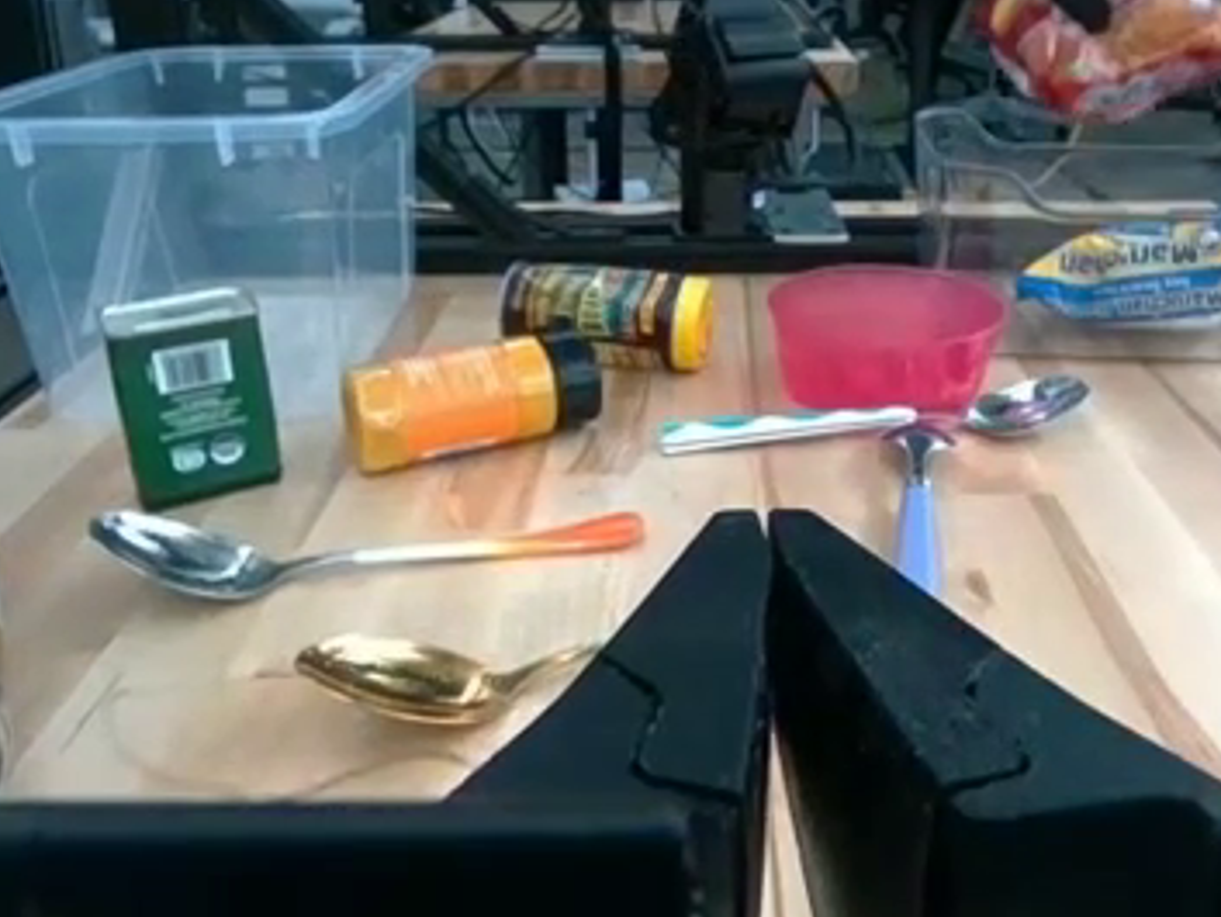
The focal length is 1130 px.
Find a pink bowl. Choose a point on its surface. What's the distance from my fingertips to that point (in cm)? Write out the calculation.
Where the fingertips would meet: at (796, 572), depth ≈ 10.9 cm
Pink bowl: at (873, 347), depth ≈ 52.9 cm
Ahead = object depth − fingertip depth = 52.9 − 10.9 = 42.0 cm
Right of the fingertips ≈ 7.7 cm
Down from the fingertips ≈ -3.4 cm
Total distance = √(ahead² + right² + down²) = √(42.0² + 7.7² + (-3.4)²) = 42.8 cm
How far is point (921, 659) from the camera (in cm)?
7.3
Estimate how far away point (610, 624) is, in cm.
39.4
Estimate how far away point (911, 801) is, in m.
0.063
